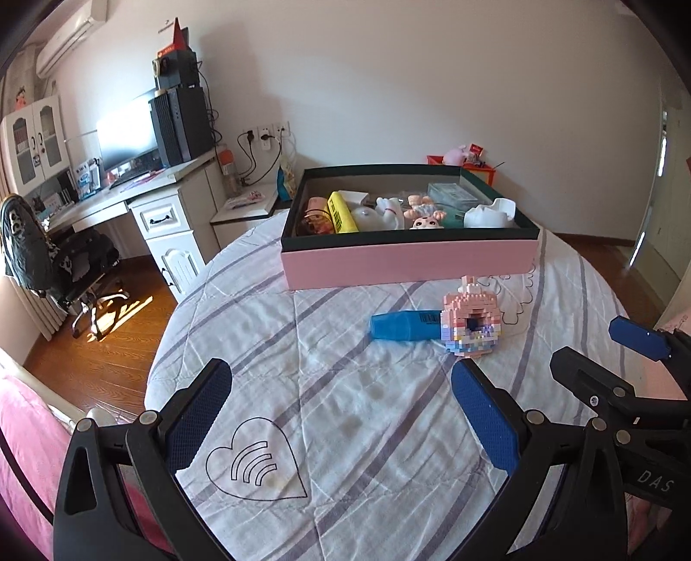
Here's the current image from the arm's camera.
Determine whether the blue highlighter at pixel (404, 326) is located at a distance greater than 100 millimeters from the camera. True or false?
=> true
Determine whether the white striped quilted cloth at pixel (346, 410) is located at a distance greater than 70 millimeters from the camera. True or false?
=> true
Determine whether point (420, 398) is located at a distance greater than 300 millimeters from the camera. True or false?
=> false
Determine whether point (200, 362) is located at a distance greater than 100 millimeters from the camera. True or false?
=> true
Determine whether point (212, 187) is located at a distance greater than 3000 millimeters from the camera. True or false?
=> false
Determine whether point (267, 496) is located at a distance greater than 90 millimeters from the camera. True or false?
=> true
